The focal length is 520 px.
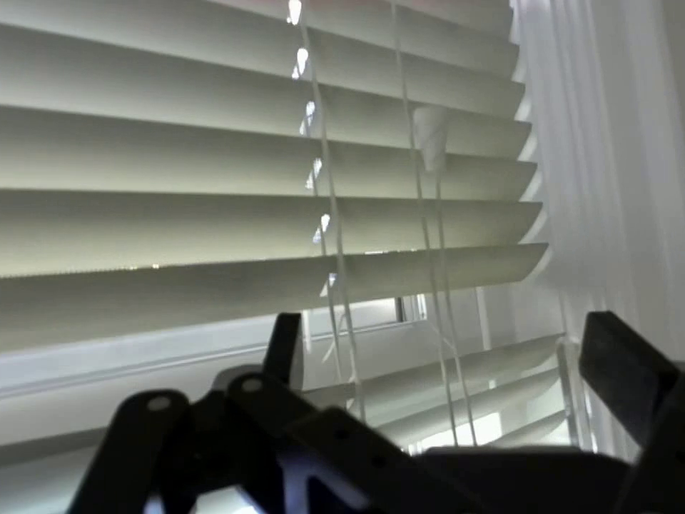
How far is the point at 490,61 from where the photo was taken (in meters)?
0.253

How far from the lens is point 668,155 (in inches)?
11.11

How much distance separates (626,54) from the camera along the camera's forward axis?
0.273m

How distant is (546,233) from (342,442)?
198 mm

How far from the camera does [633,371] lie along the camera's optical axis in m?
0.131

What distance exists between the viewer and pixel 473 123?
0.793 feet

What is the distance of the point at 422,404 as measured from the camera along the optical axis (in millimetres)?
217

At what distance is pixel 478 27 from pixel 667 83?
0.123m

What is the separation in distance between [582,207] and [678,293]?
81 mm

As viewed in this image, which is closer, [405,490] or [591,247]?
[405,490]

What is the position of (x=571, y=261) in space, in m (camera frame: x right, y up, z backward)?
(0.109, -0.002, -0.247)

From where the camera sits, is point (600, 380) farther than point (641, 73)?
No

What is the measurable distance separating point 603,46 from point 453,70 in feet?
0.271

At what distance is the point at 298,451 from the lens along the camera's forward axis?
9.0 centimetres

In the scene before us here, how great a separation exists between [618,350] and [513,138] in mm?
144

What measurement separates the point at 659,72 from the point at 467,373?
0.667 feet

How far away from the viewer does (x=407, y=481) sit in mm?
78

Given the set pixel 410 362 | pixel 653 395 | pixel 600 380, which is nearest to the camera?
pixel 653 395

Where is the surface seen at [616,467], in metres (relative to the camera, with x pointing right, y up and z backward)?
(0.048, -0.037, -0.090)

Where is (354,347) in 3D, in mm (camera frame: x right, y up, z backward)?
(5, -35, -200)

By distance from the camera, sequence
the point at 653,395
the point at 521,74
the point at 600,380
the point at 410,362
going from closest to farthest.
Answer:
the point at 653,395 → the point at 600,380 → the point at 410,362 → the point at 521,74

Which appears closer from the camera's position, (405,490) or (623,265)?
(405,490)

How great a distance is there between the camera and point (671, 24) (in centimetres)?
31.0
